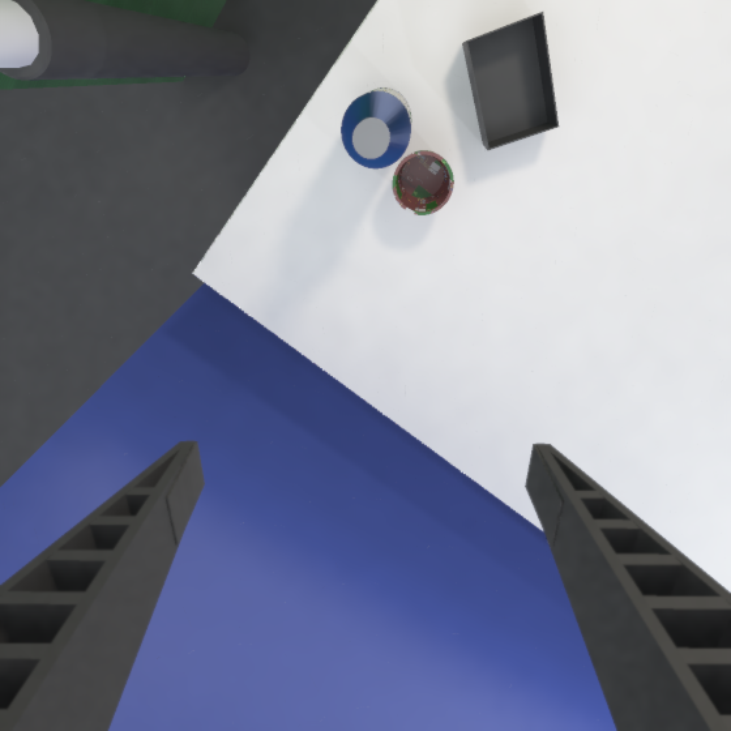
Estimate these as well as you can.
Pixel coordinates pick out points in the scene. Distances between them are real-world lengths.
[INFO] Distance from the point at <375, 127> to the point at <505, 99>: 23.7 cm
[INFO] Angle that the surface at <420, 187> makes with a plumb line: 90 degrees
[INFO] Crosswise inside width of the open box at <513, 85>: 7.1 cm
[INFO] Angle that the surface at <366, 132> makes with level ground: 0 degrees
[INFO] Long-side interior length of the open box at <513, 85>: 10.2 cm
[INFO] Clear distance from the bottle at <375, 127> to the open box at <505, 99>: 6.9 cm
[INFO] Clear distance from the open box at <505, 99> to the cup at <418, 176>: 4.2 cm
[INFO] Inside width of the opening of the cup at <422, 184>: 6.1 cm
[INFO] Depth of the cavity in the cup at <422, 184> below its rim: 4.7 cm
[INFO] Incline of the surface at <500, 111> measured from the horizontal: 0 degrees
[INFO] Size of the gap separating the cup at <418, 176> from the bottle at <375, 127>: 1.1 cm
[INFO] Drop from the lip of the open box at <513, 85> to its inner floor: 4.5 cm
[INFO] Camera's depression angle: 60 degrees
